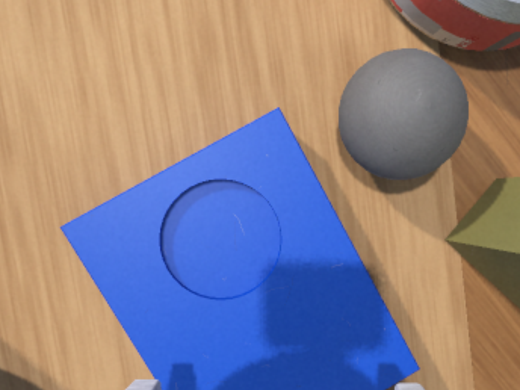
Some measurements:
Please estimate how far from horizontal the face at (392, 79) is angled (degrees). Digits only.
36
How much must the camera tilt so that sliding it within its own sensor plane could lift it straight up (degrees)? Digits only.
86
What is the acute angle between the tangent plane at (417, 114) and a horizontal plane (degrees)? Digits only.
10
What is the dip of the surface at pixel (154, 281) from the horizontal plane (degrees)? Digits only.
0
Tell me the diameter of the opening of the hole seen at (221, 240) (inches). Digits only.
1.5
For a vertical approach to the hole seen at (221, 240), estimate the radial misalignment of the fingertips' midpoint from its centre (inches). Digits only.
1.5
